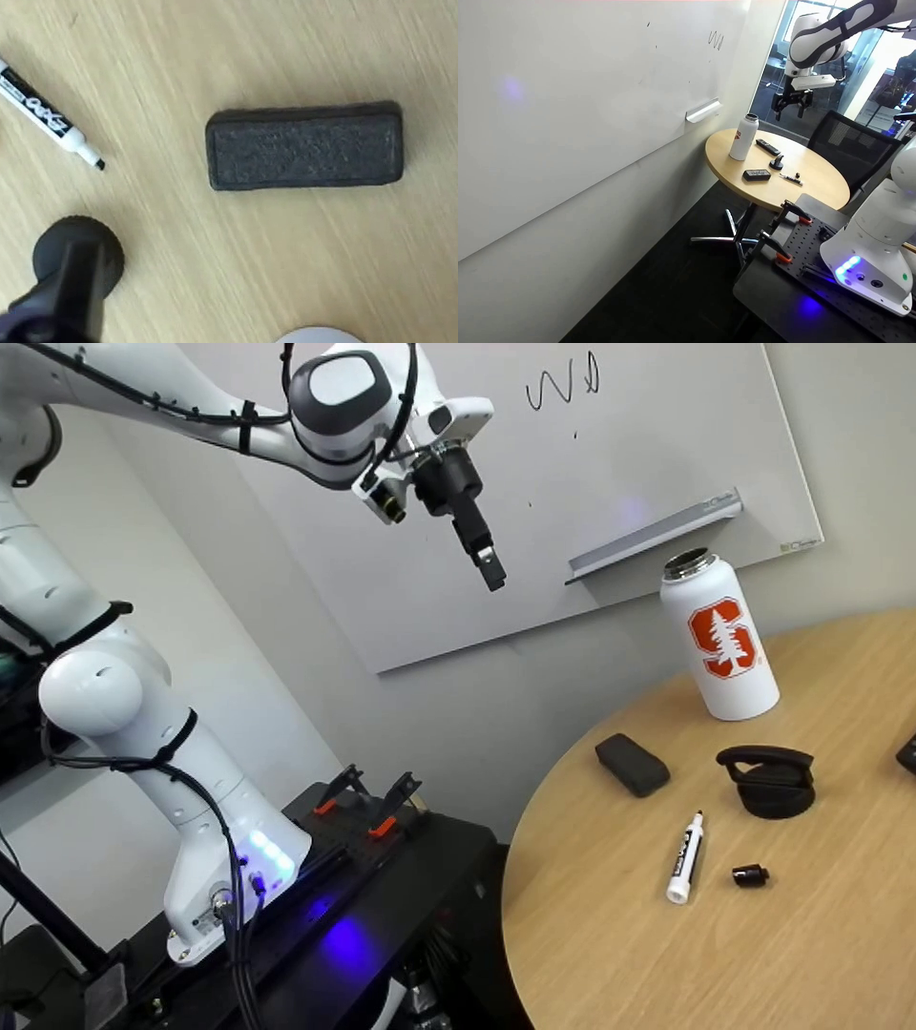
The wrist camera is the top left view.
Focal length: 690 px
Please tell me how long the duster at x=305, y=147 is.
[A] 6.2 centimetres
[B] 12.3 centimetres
B
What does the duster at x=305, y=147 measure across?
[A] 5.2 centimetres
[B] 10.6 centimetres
A
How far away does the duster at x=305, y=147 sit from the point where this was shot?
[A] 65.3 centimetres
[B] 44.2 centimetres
B
